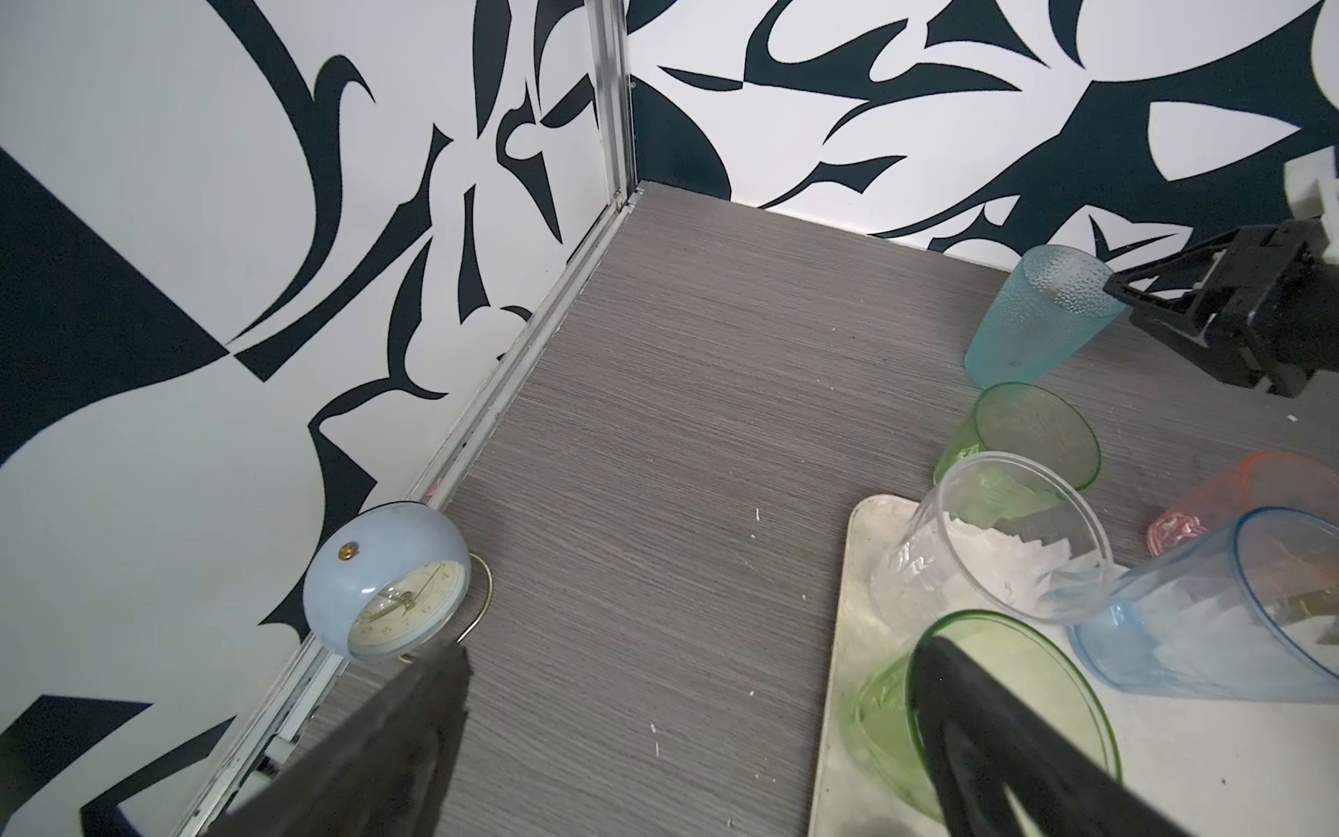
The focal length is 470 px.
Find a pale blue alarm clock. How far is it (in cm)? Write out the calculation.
Pixel: (388, 573)
Edges: (342, 527), (431, 636)
Apparent size = √((431 - 342)² + (636 - 527)²) = 141 px
Physical size ≈ 8.7 cm
Distance from the camera = focal length × physical size / apparent size = 470 × 8.7 / 141 = 29.0 cm
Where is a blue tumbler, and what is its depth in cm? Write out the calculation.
Pixel: (1053, 306)
Edges: (1006, 281), (1068, 357)
Apparent size = √((1068 - 1006)² + (357 - 281)²) = 98 px
Physical size ≈ 7.6 cm
Distance from the camera = focal length × physical size / apparent size = 470 × 7.6 / 98 = 36.4 cm
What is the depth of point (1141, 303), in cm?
31.8
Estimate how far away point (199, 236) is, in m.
0.242
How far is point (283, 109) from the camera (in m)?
0.263
